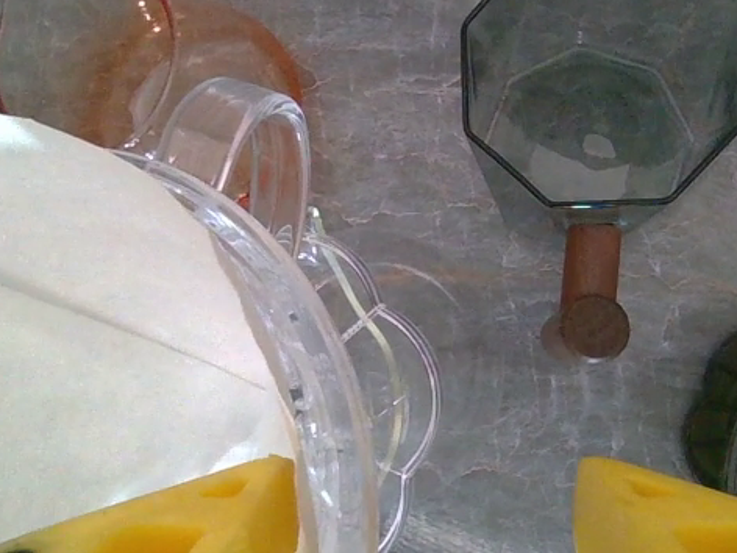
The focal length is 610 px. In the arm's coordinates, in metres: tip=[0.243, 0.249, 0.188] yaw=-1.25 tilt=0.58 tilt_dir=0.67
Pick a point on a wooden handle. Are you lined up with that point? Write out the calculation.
Wooden handle: pixel (589, 328)
Spot straight below the gripper: (523, 375)
Error right in the image ≈ 0.025 m
Error up in the image ≈ 0.022 m
Image right, in the arm's axes = (cos(yaw), sin(yaw)) = (cos(-1.25), sin(-1.25)) = (0.315, -0.949)
Image up, in the arm's axes = (-sin(yaw), cos(yaw)) = (0.949, 0.315)
Move = error right × image right + error up × image up = 0.025 × (0.315, -0.949) + 0.022 × (0.949, 0.315) = (0.029, -0.017) m
Target = tip + move = (0.243, 0.249) + (0.029, -0.017) = (0.272, 0.232) m
Distance to move = √(0.029² + (-0.017)²) = 0.034 m
Lined up (within 0.02 m)? 0.034 ≥ 0.02, so no
